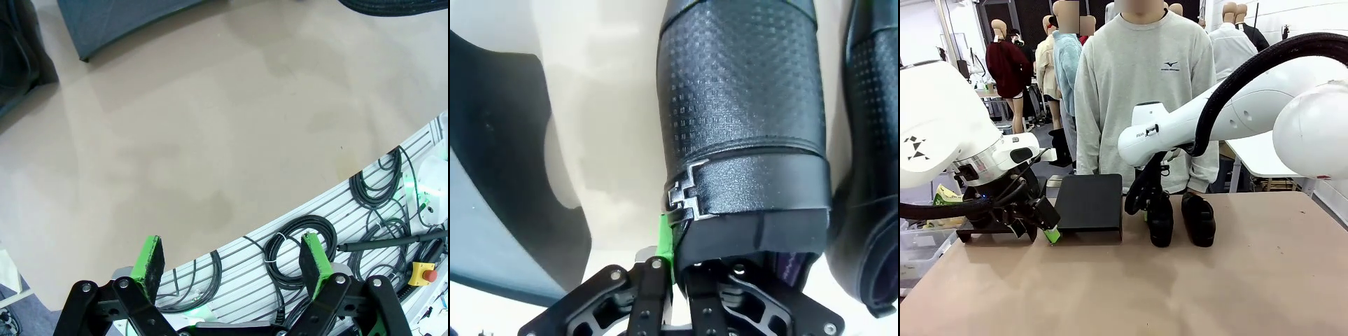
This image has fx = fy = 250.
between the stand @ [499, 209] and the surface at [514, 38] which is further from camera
The surface at [514, 38] sits farther back.
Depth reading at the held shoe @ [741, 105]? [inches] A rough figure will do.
Close to 4in.
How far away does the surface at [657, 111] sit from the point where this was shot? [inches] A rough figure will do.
The camera is 6in from the surface at [657, 111].
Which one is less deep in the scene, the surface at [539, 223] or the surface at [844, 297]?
I'd say the surface at [539, 223].
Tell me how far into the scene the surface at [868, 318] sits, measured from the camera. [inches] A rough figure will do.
Depth: 13in.
